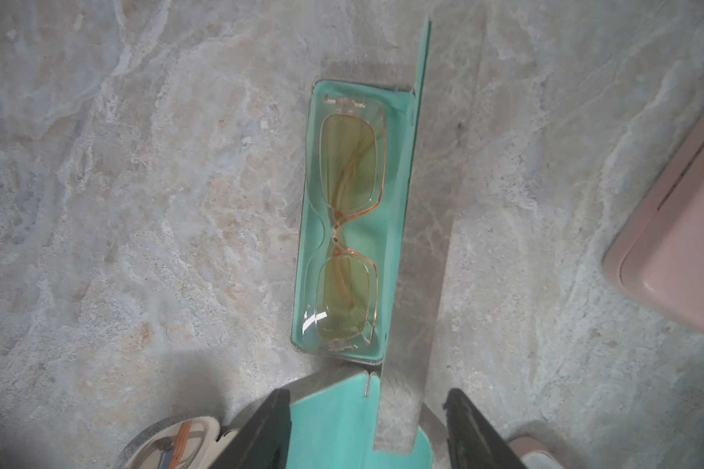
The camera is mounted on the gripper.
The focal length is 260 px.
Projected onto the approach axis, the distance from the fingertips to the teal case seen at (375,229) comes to 84 mm.
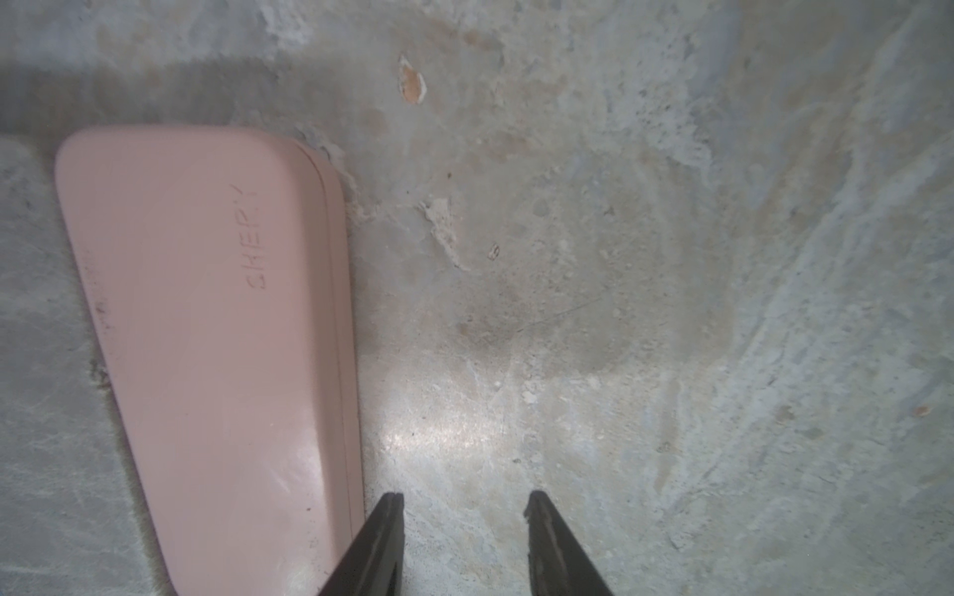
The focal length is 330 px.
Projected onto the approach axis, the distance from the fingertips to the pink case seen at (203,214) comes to 29 mm.
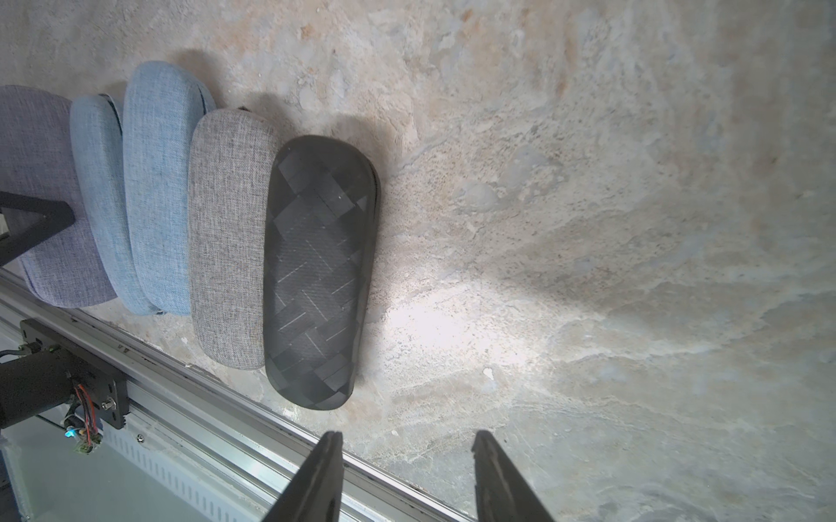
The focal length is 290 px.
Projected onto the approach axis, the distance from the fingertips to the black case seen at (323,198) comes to 90 mm.
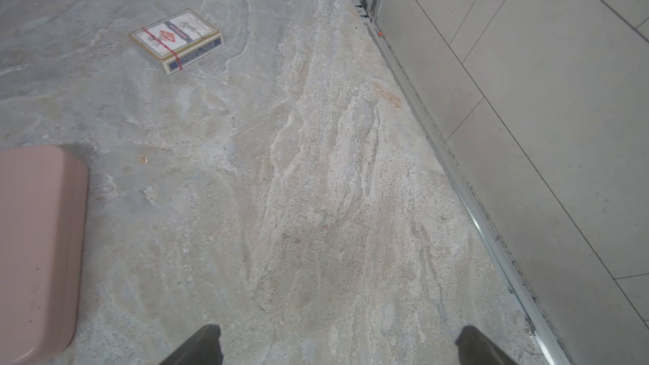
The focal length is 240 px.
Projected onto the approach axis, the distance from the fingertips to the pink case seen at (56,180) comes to 121 mm.
